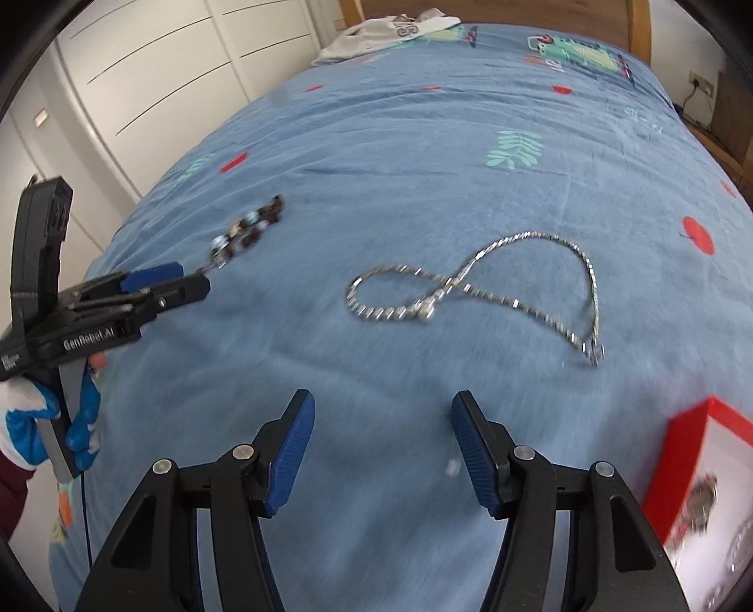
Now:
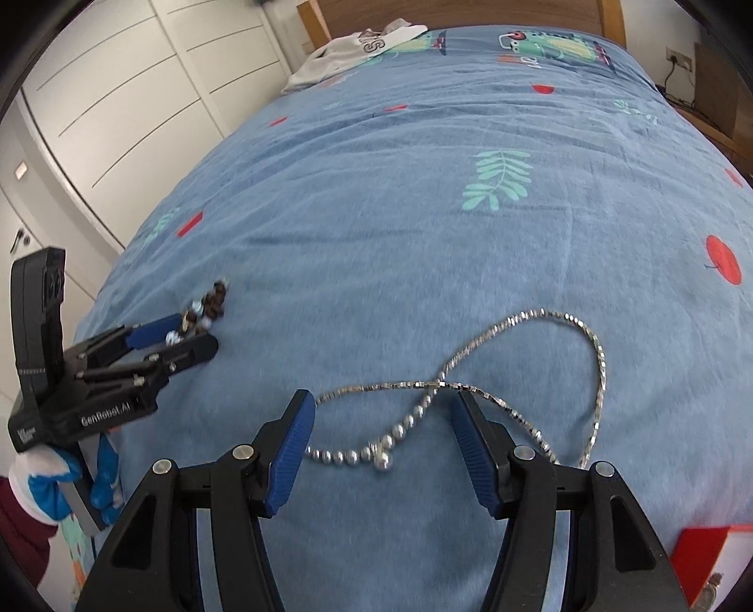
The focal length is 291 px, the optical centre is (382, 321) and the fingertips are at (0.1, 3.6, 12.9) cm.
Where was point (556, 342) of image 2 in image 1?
[555, 252]
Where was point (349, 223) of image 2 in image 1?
[397, 164]
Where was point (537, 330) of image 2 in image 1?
[541, 243]
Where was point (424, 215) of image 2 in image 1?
[457, 165]
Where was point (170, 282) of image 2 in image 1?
[217, 203]
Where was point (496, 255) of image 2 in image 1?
[512, 194]
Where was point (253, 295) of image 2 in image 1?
[313, 206]
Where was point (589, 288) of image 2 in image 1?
[580, 225]
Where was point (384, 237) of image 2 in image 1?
[426, 174]
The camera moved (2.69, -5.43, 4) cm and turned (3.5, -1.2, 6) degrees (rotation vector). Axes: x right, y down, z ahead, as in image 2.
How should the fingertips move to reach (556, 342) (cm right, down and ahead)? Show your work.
Same point in image 1: (555, 252)
Lens distortion: too large to triangulate
Estimated depth: about 11.3 cm
Right of the camera: about 7.7 cm
Down from the camera: about 1.0 cm
Offset = (right, down, depth) - fingertips = (7.7, 1.0, 11.3) - (0.1, 3.6, 12.9) = (7.6, -2.6, -1.6) cm
Would the fingertips close on that exact spot? no
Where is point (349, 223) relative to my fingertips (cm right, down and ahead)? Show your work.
Same point in image 1: (397, 164)
Lens distortion: large, but it mostly cancels out here
Without the rotation = (397, 164) rotated by (-3.5, 1.2, -6) degrees = (387, 185)
Disparity in x = 387 - 349 = 38 px
Pixels from centre = 387 - 382 = 5 px
Depth = (focal length * move right - pixels from centre * move ahead) / disparity = (291 * 2.69 - 5 * 4) / 38 = (782.79 - 20) / 38 = 762.79 / 38 = 20.1 cm
Right of the camera: about -2.4 cm
Down from the camera: about -7.1 cm
Offset = (right, down, depth) - fingertips = (-2.4, -7.1, 20.1) - (0.1, 3.6, 12.9) = (-2.5, -10.7, 7.2) cm
Would the fingertips close on that exact spot? no
